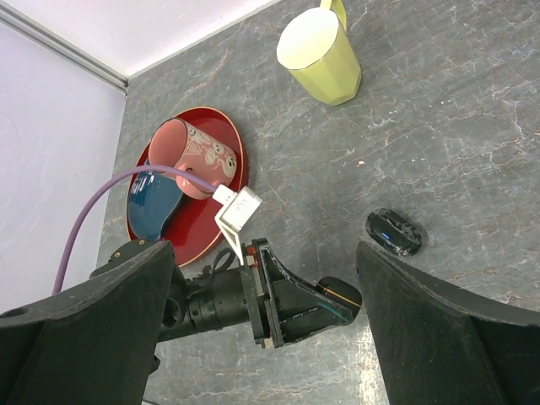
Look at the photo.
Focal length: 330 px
**Question:** Straight-line distance, point (77, 339) to point (218, 293) in cm?
**Answer:** 25.3 cm

**Question:** Is the distance from the camera to point (290, 360) smaller than the distance from the camera to point (77, 339)? Write 1 for yes and 0 for no.
**Answer:** 0

**Question:** Measure the straight-line distance from point (526, 40) to point (430, 245). I need it in cm.
**Answer:** 25.0 cm

**Question:** What's the as-the-crow-flies distance from point (52, 101) to point (290, 360) in cm?
**Answer:** 77.0 cm

**Question:** Estimate how far from the lens point (52, 101) is. I need it in cm.
**Answer:** 76.3 cm

**Question:** So how far away from us is point (508, 116) in this picture in cm?
**Answer:** 35.1 cm

**Question:** Find the distance between point (430, 245) and the camera. I need it in cm.
**Answer:** 36.3 cm

**Question:** Give me the depth of point (526, 40). I need it in cm.
**Answer:** 36.0 cm

